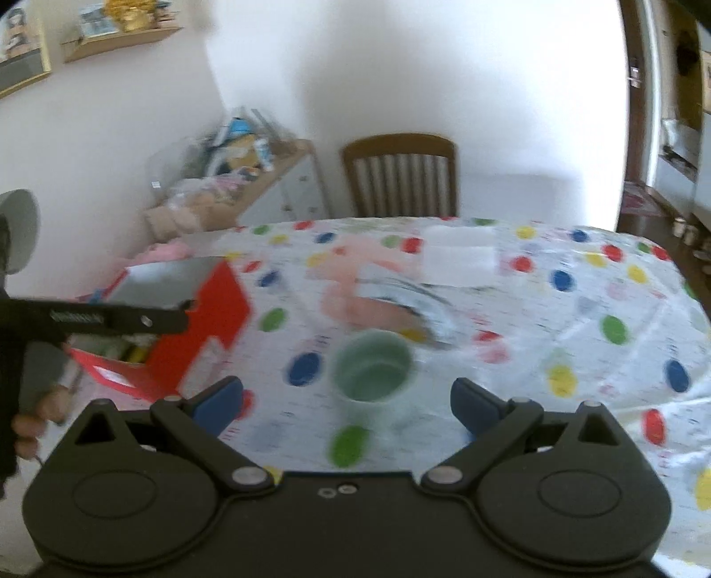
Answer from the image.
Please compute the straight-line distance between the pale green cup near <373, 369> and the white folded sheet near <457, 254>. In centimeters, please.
The segment joining the pale green cup near <373, 369> and the white folded sheet near <457, 254> has a length of 27.2 cm.
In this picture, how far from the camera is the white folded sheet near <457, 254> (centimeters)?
The depth of the white folded sheet near <457, 254> is 51.4 cm.
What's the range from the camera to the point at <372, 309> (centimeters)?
The depth of the point at <372, 309> is 41.3 cm.
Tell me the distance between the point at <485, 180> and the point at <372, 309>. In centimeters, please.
A string stretched from the point at <485, 180> to the point at <372, 309> would measure 100.9 cm.
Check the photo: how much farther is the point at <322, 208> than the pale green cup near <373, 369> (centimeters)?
The point at <322, 208> is more remote from the camera than the pale green cup near <373, 369> by 99.0 cm.
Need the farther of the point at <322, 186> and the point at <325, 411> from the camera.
For the point at <322, 186> versus the point at <325, 411>, the deeper object is the point at <322, 186>.
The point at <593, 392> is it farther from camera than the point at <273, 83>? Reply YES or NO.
NO.
